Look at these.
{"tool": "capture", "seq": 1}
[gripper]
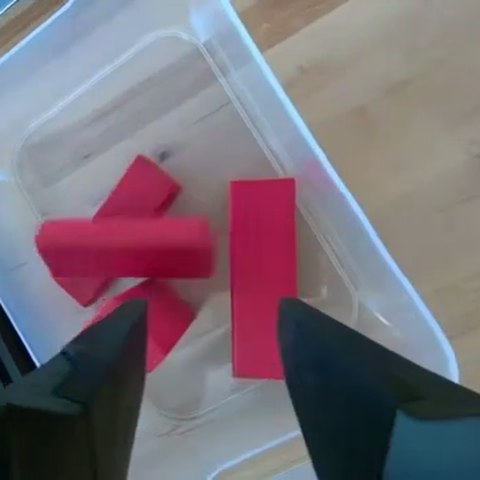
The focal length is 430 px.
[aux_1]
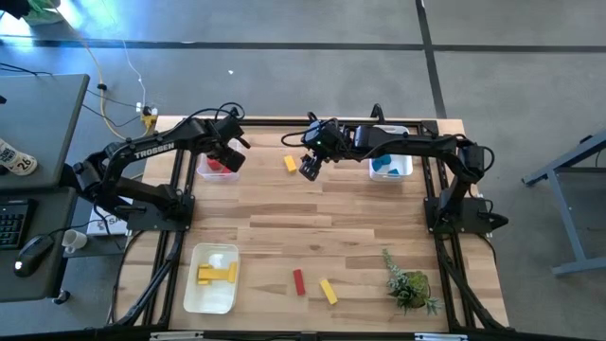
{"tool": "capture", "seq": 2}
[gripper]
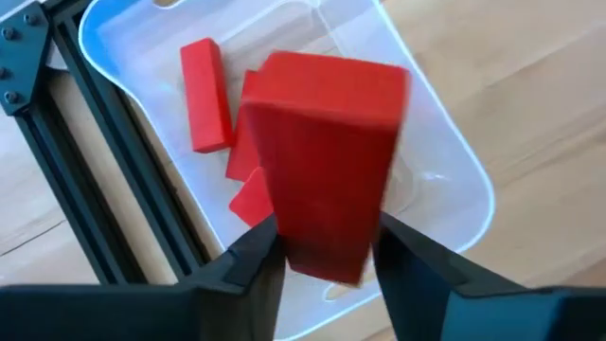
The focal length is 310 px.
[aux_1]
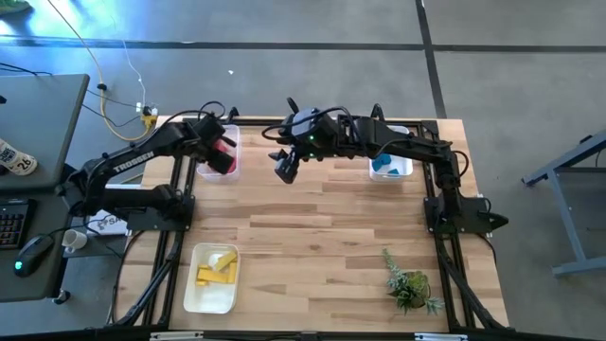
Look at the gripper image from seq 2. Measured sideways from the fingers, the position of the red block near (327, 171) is 0.005 metres left.
